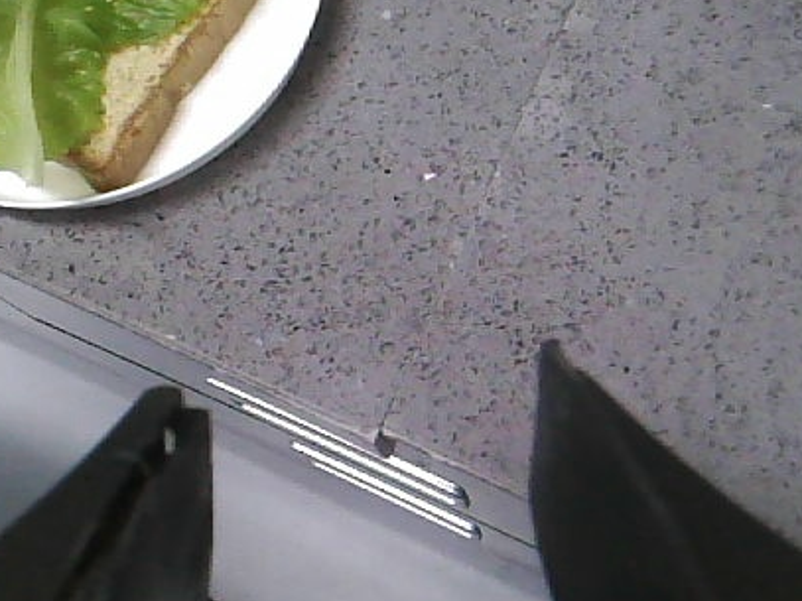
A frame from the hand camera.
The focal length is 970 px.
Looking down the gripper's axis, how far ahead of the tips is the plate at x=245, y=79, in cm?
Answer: 24.4 cm.
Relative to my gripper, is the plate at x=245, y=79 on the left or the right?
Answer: Left.
